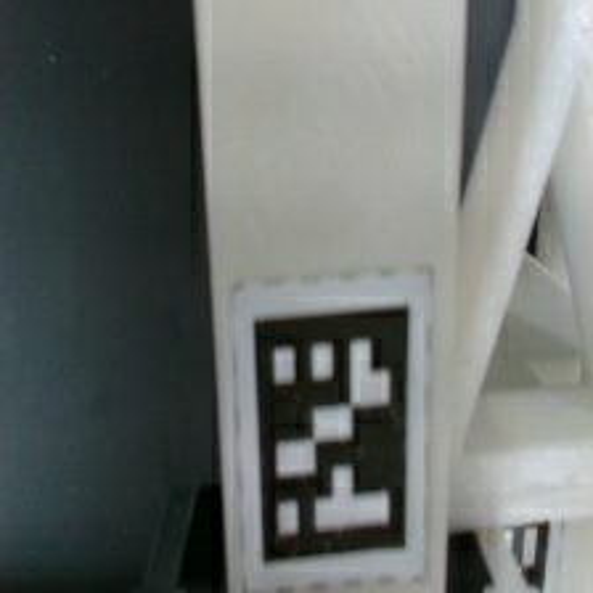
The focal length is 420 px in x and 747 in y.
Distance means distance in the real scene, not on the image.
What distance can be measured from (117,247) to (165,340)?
0.029m

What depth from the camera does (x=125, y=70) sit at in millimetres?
162

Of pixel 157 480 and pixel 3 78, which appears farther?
pixel 157 480

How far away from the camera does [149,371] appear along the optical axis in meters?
0.185

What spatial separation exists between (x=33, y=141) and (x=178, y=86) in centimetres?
6.0

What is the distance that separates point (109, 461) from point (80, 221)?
0.208 ft

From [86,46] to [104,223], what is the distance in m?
0.039

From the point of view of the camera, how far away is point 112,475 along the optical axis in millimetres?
194

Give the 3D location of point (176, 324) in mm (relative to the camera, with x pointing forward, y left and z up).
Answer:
(181, 54, -8)

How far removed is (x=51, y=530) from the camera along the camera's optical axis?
0.198 metres

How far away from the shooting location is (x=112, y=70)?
162 mm

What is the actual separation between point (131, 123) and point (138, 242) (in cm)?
2.7

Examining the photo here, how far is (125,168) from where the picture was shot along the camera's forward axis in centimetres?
16.9

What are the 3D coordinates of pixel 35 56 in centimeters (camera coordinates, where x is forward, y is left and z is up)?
(16.0, 10.2, 5.1)

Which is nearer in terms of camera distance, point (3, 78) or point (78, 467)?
point (3, 78)

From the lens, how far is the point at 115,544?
0.657 ft

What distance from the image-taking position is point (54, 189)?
170 millimetres

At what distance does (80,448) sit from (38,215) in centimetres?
6.1

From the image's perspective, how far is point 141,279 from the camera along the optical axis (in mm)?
177

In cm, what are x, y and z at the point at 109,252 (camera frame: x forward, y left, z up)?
(17.5, 8.0, 0.9)
